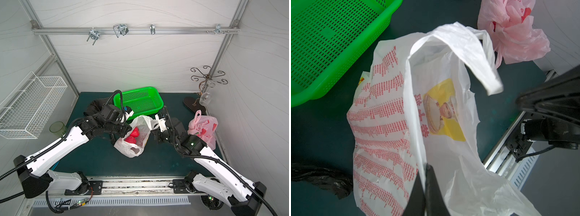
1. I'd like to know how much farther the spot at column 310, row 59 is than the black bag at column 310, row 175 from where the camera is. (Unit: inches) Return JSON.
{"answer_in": 1.9}
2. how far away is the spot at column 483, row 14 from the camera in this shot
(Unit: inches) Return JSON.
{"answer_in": 14.2}
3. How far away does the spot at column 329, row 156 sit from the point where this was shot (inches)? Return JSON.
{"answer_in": 10.0}
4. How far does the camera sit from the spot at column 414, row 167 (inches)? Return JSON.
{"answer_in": 3.5}
